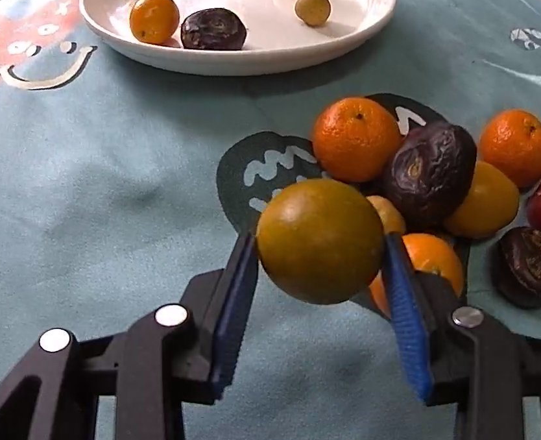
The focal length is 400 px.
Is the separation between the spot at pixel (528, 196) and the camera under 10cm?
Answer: no
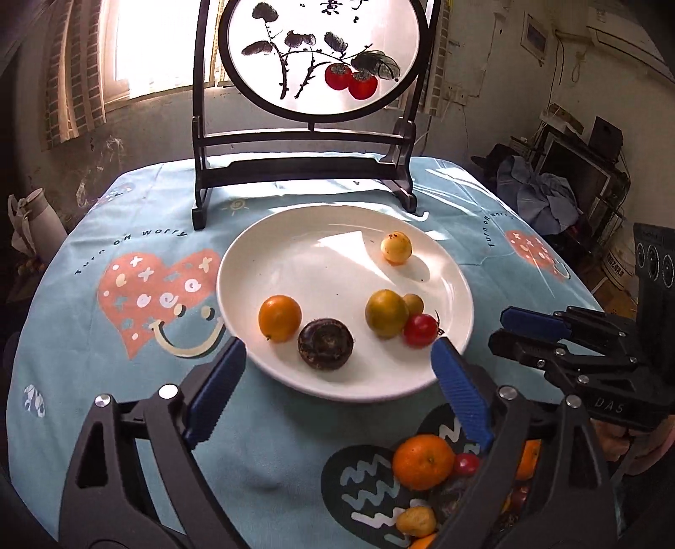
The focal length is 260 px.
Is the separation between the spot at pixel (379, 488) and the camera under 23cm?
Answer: yes
